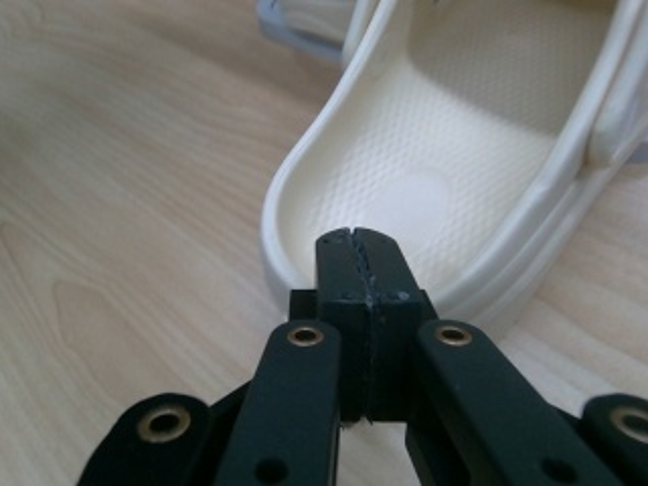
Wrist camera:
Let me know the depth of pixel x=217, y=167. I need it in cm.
around 22.0 centimeters
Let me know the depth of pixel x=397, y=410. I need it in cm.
around 8.0 centimeters
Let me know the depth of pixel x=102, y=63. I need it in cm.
around 29.1 centimeters
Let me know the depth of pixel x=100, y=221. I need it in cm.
around 21.3 centimeters
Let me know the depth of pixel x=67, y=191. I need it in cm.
around 22.8 centimeters
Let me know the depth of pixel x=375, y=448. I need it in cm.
around 14.0 centimeters
